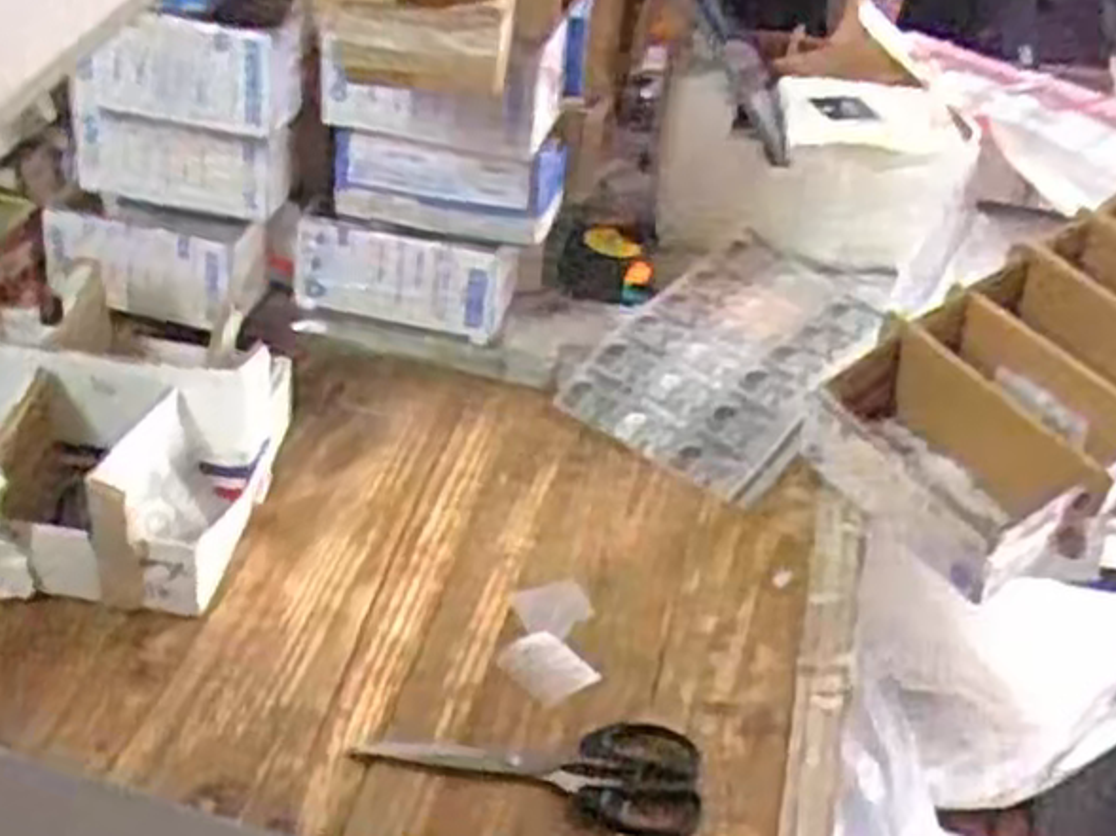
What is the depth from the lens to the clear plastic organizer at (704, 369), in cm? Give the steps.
Edge pixels: (886, 274), (731, 501)
Physical span parallel to the image plane ≈ 20.3 cm
Span in the image = sqrt((886 - 731)^2 + (501 - 274)^2) = 275 px
Focal length ≈ 1370 px
Depth = focal length * physical span / span in the image = 1370 * 20.3 / 275 = 101.1 cm
